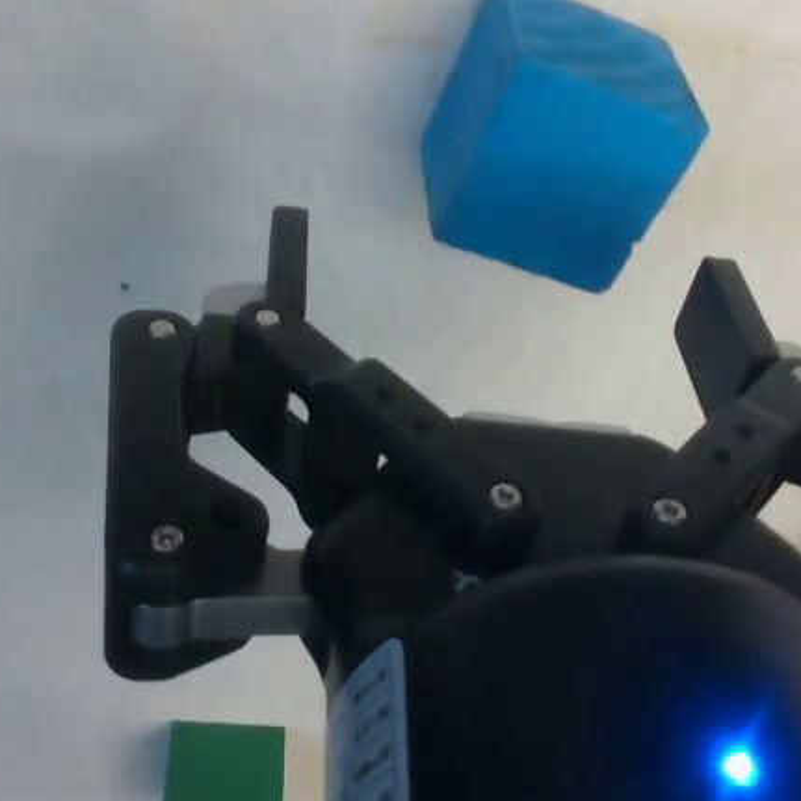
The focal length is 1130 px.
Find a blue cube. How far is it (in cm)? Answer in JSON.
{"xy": [567, 125], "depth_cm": 25.3}
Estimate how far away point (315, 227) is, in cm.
33.0
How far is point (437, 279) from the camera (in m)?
0.342
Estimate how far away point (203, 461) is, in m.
0.407
